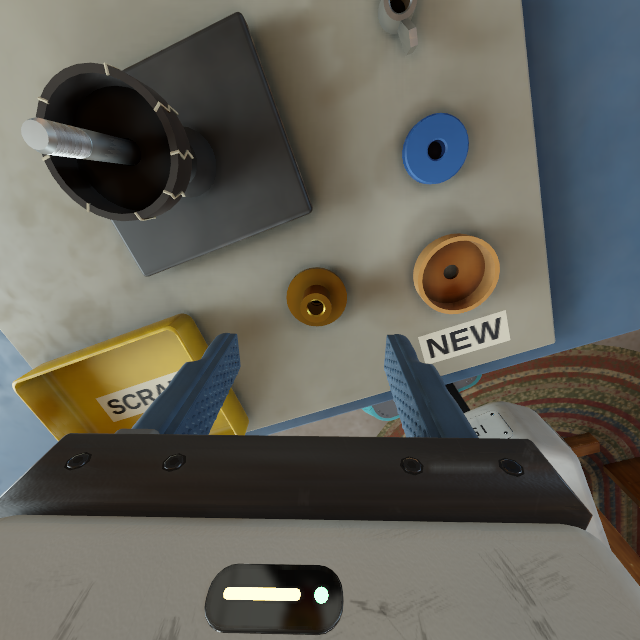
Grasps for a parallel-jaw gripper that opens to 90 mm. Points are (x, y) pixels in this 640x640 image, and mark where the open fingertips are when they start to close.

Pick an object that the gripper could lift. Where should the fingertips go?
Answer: [[422, 97], [441, 199]]

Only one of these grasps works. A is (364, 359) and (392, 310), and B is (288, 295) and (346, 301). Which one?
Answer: B

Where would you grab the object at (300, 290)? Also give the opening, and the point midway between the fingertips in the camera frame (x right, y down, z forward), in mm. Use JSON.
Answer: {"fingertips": [[277, 290], [358, 301]], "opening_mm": 62, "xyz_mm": [-1, -18, 240]}

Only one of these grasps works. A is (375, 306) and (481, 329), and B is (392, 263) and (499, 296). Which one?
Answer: B

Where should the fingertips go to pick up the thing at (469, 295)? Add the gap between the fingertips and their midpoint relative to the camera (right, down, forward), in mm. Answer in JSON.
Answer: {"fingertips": [[418, 314], [488, 225]], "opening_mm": 78, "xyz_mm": [97, -35, 233]}

